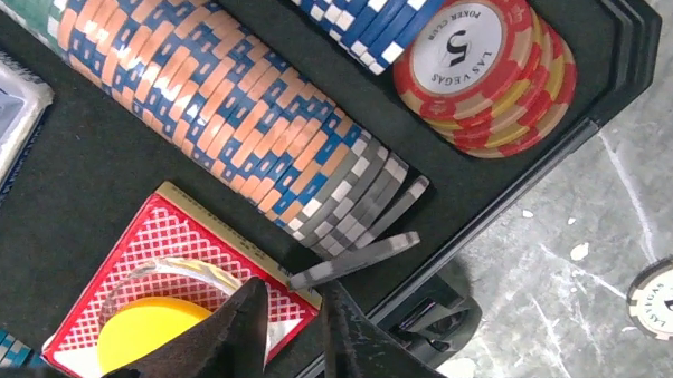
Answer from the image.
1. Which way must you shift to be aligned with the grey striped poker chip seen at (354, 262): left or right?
Hmm, right.
